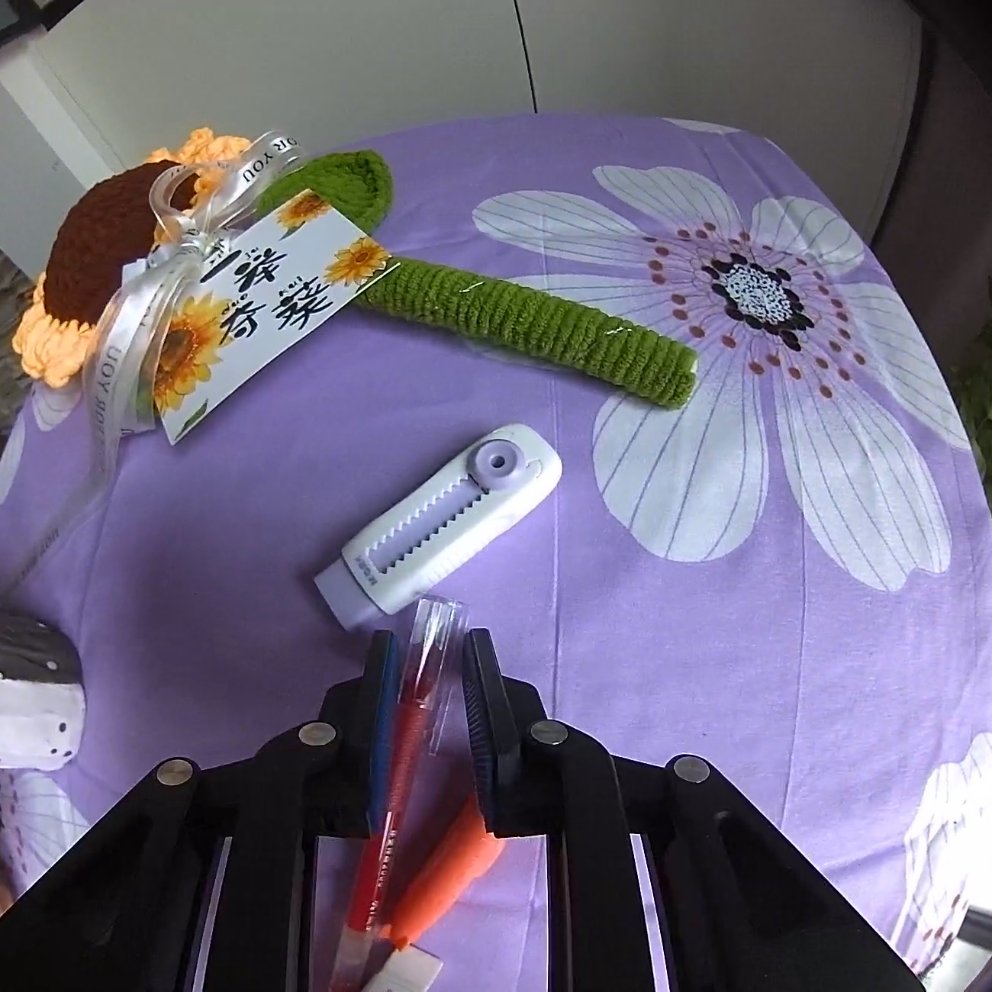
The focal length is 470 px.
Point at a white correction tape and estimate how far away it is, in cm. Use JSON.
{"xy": [449, 520], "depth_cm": 13.0}
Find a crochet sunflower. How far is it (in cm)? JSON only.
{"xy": [98, 252], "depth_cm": 18.3}
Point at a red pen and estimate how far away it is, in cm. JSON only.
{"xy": [418, 726], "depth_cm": 11.7}
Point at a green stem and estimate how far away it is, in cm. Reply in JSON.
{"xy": [548, 329], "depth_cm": 14.0}
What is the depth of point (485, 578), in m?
0.136
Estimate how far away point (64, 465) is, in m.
0.213
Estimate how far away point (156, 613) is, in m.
0.159
